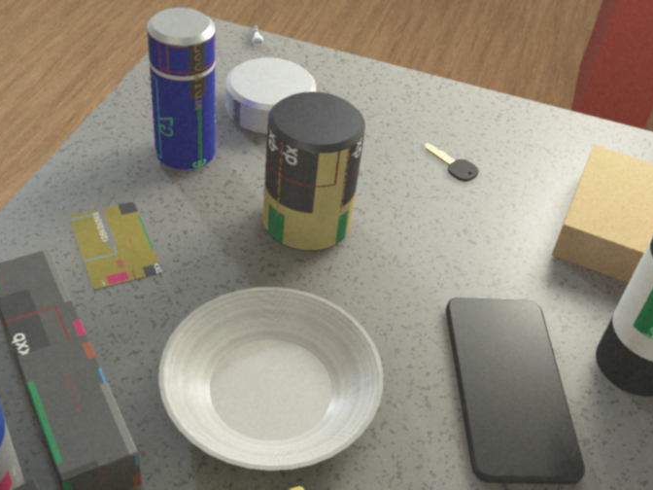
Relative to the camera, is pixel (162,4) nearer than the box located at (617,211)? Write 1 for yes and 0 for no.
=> 0
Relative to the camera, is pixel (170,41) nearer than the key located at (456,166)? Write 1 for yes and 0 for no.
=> 1
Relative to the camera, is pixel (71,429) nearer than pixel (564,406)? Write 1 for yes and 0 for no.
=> 1
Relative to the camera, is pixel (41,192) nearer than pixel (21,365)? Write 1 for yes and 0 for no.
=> 0
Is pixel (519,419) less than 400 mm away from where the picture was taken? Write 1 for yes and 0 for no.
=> 0
